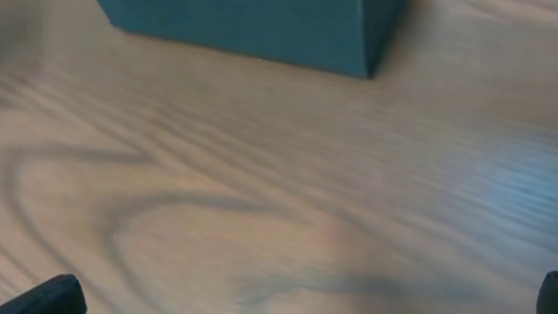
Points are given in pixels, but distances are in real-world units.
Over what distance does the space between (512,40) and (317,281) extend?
0.636 feet

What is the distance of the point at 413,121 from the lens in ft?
0.871

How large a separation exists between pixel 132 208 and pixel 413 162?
16.1 cm

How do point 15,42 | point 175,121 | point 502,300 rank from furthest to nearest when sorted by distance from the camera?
point 15,42 → point 175,121 → point 502,300

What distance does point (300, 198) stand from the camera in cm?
25.4

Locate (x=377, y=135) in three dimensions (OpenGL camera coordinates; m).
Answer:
(0.057, 0.013, -0.266)

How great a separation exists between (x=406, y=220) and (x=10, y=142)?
264mm

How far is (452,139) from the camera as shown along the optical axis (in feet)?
0.833

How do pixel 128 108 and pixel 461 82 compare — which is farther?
pixel 128 108

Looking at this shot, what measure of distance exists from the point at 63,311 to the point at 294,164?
183mm

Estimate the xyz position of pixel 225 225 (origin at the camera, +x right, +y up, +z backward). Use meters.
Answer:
(-0.028, -0.037, -0.255)

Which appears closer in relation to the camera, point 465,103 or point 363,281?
point 363,281

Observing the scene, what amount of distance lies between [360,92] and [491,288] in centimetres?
13.4

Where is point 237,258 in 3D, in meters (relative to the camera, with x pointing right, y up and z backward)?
(-0.021, -0.052, -0.243)

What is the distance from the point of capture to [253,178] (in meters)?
0.267

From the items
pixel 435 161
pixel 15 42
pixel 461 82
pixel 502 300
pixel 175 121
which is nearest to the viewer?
pixel 502 300

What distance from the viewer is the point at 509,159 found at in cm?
24.0

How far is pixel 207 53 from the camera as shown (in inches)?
13.08

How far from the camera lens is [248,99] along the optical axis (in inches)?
11.83

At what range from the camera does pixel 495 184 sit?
0.235 meters

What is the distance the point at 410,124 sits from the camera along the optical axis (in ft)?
0.870

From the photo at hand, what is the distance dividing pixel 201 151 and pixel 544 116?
0.651ft
